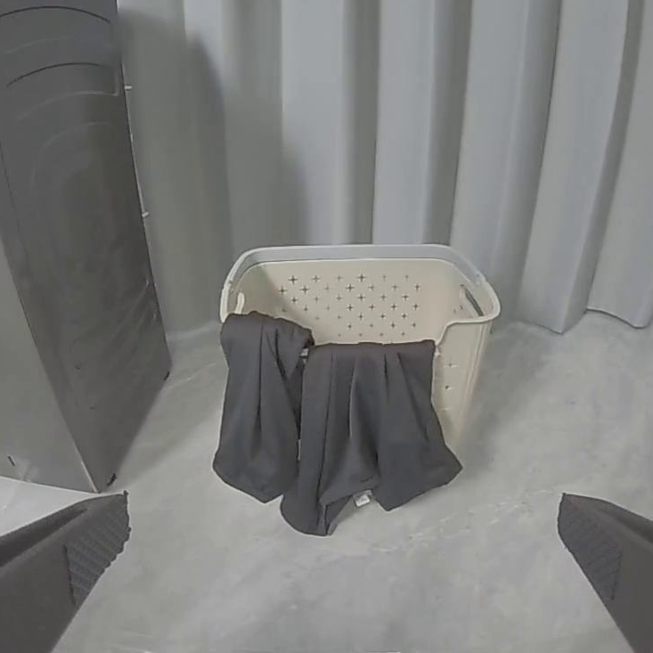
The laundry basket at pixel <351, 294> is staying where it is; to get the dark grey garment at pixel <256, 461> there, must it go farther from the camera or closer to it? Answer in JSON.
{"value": "farther"}
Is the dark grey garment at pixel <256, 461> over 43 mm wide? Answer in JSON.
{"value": true}
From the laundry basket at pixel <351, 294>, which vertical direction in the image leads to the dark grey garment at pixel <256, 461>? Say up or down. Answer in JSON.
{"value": "down"}
